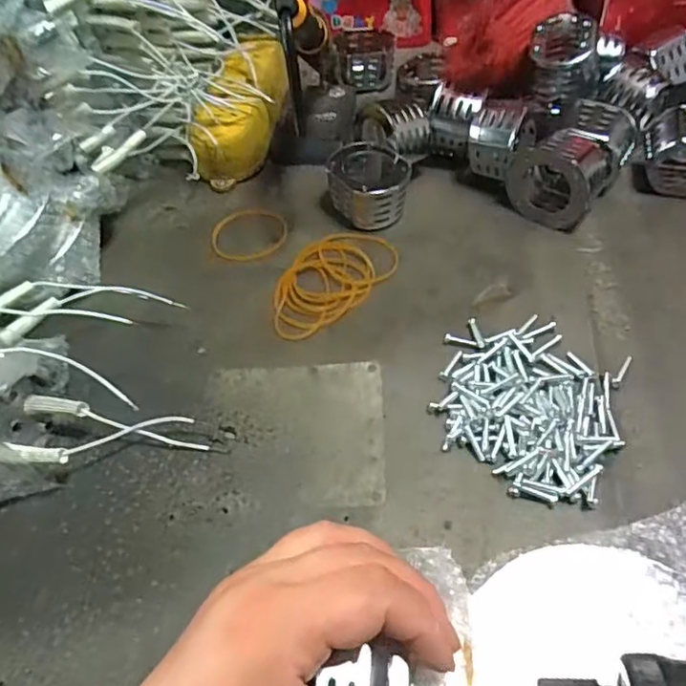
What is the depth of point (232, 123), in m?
0.454
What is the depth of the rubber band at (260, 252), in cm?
42.4
